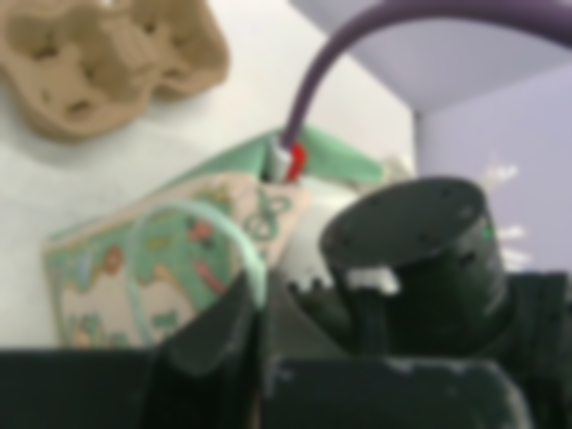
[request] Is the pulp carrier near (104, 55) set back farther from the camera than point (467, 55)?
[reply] No.
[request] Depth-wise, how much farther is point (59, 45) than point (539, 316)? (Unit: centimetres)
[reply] About 20.0 centimeters.
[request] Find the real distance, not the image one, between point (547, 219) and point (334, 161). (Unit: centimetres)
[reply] About 63.4 centimeters.
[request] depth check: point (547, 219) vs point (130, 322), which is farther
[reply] Point (547, 219).
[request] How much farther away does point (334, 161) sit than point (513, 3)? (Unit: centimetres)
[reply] About 12.9 centimeters.
